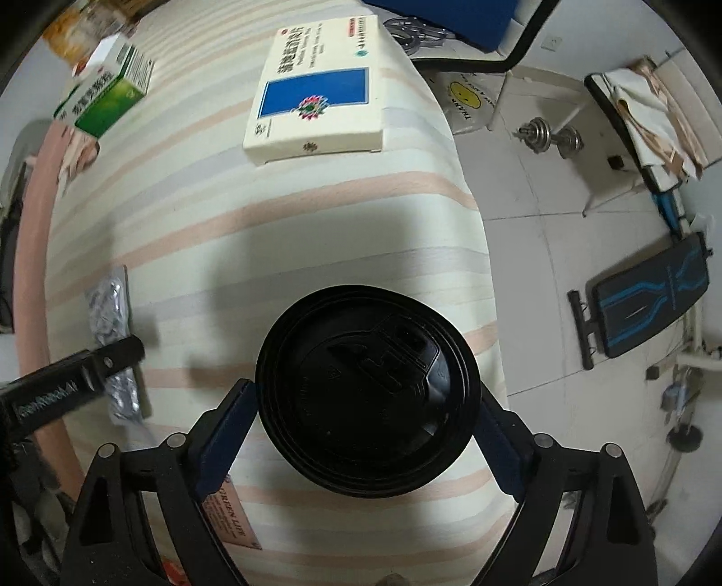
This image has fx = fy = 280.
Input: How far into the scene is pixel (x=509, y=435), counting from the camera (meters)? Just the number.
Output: 0.072
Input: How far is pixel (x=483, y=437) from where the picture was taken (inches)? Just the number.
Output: 3.4
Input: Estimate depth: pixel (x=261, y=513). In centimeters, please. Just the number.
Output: 13.5
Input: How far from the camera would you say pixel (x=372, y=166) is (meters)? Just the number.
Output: 0.130
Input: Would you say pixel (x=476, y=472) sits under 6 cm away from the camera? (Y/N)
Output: N.
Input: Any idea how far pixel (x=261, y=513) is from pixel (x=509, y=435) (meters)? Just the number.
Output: 0.158
